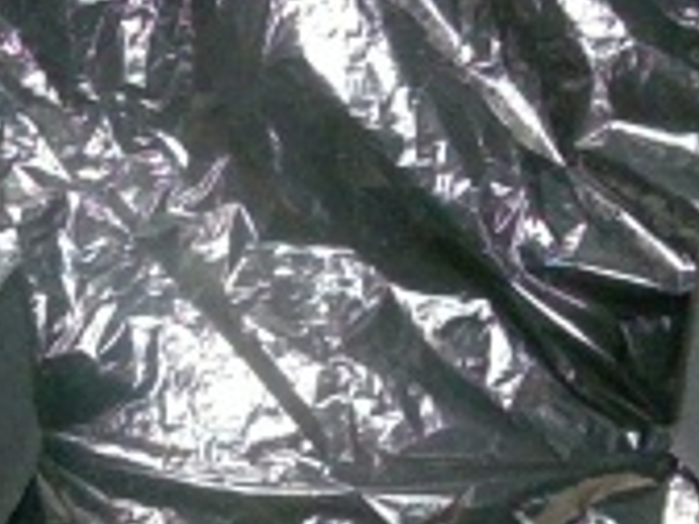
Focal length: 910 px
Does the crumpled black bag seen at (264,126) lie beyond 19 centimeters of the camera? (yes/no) No
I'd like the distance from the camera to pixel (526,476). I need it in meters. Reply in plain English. Pixel (526,476) appears at a camera distance of 0.107 meters.
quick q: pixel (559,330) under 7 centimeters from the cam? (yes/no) No
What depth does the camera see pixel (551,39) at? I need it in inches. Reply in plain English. Pixel (551,39) is at a depth of 5.1 inches.
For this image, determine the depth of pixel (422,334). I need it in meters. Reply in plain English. The range from the camera to pixel (422,334) is 0.118 meters.
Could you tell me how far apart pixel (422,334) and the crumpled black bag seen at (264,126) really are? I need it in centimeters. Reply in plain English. The direct distance between pixel (422,334) and the crumpled black bag seen at (264,126) works out to 3.9 centimeters.
